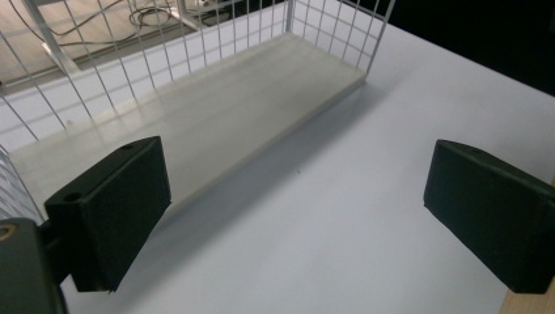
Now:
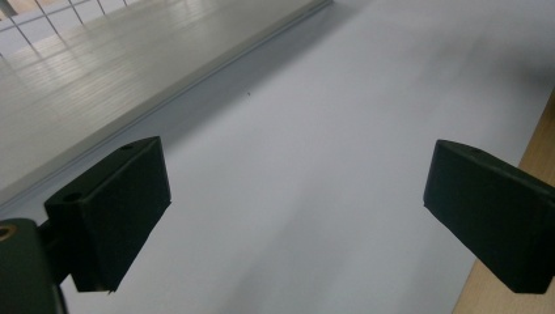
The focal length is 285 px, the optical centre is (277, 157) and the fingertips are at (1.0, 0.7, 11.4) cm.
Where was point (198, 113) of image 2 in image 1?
[258, 186]
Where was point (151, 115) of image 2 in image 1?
[219, 188]
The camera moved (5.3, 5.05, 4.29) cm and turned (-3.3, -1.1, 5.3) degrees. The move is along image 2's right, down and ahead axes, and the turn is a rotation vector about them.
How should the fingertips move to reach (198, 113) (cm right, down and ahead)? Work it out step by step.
Match in image 1: (258, 186)
Lens distortion: small
Corrected for the turn = (258, 186) rotated by (3.3, 1.1, -5.3) degrees = (266, 171)
Disparity in x = 266 - 198 = 68 px
Pixels from centre = 266 - 277 = -11 px
Depth = (focal length * move right - pixels from centre * move ahead) / disparity = (285 * 5.3 - (-11) * 4.29) / 68 = (1510.5 - (-47.19)) / 68 = 1557.69 / 68 = 22.9 cm
Right of the camera = (x - centre x) * depth / focal length = (198 - 277) * 22.9 / 285 = -6.3 cm
Down from the camera = (y - centre y) * depth / focal length = (113 - 157) * 22.9 / 285 = -3.5 cm
Offset = (right, down, depth) - fingertips = (-6.3, -3.5, 22.9) - (1.0, 0.7, 11.4) = (-7.3, -4.2, 11.5) cm
Between the fingers? no
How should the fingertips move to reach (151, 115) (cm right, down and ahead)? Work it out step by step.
Match in image 1: (219, 188)
Lens distortion: small
Corrected for the turn = (219, 188) rotated by (3.3, 1.1, -5.3) degrees = (227, 176)
Disparity in x = 227 - 151 = 76 px
Pixels from centre = 227 - 277 = -50 px
Depth = (focal length * move right - pixels from centre * move ahead) / disparity = (285 * 5.3 - (-50) * 4.29) / 76 = (1510.5 - (-214.5)) / 76 = 1725 / 76 = 22.7 cm
Right of the camera = (x - centre x) * depth / focal length = (151 - 277) * 22.7 / 285 = -10.0 cm
Down from the camera = (y - centre y) * depth / focal length = (115 - 157) * 22.7 / 285 = -3.3 cm
Offset = (right, down, depth) - fingertips = (-10.0, -3.3, 22.7) - (1.0, 0.7, 11.4) = (-11.0, -4.0, 11.3) cm
Between the fingers? no
